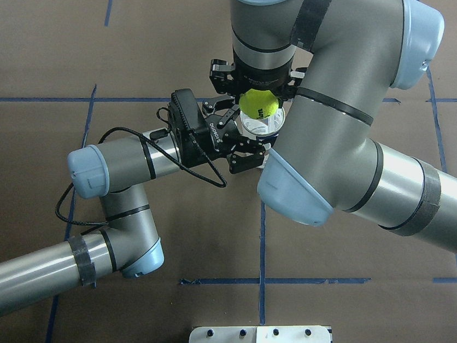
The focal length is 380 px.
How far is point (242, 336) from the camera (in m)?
0.706
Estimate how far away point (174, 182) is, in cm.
82.5
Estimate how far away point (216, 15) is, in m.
0.981
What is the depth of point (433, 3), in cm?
99.6
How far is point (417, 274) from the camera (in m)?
0.764
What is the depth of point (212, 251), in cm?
77.5
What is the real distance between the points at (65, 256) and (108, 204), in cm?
9.9
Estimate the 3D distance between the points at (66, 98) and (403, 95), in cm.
79.1
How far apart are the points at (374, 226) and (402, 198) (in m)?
0.471
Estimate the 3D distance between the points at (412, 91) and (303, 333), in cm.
58.7
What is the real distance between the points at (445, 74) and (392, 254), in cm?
45.8
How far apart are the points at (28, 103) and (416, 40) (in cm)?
89.8
